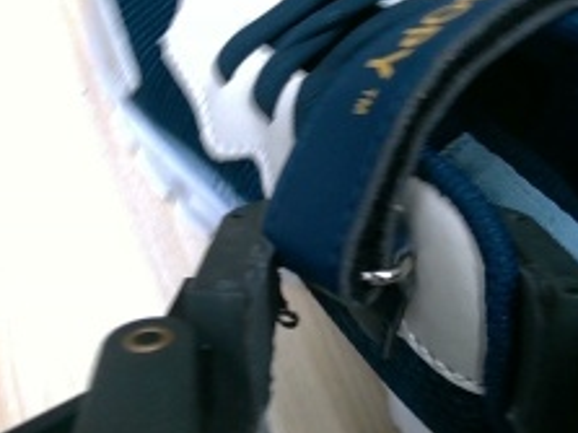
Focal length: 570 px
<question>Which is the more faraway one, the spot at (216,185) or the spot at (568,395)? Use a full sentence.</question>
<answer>As for the spot at (216,185) and the spot at (568,395), the farther away is the spot at (216,185).</answer>
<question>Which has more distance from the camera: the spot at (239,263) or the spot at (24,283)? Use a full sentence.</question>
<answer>Depth comparison of the spot at (24,283) and the spot at (239,263): the farther is the spot at (24,283).</answer>
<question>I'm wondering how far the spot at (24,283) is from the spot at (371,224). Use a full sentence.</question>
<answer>As the crow flies, the spot at (371,224) to the spot at (24,283) is 12.4 cm.</answer>
